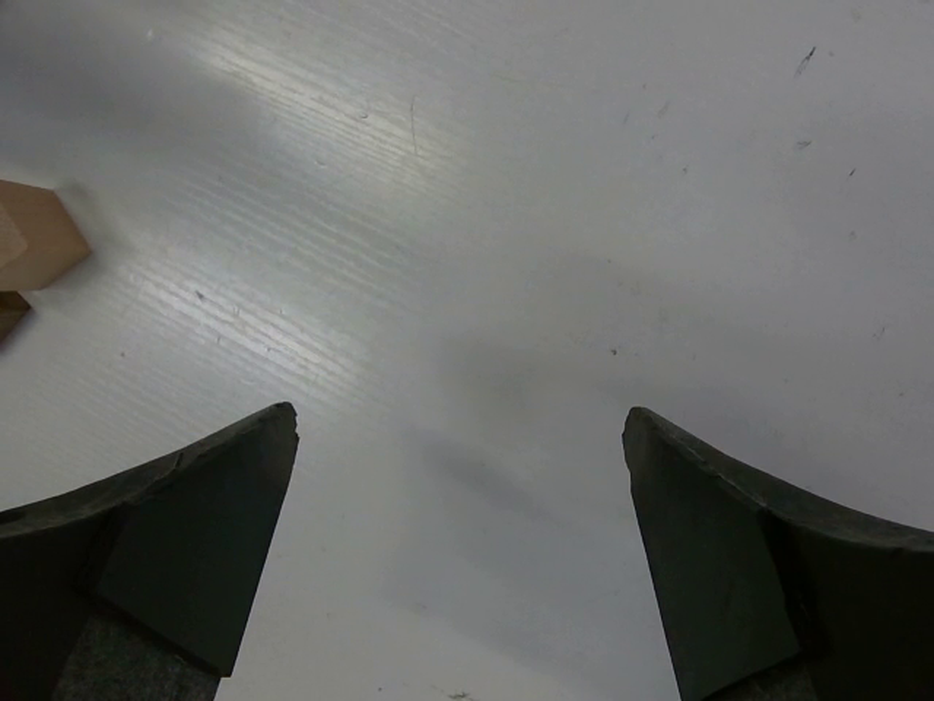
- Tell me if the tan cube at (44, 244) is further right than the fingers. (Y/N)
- N.
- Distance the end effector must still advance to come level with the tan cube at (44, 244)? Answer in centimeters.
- 7.8 centimeters.
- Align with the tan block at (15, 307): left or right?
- Left.
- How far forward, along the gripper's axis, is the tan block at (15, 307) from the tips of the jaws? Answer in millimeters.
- 76 millimeters.
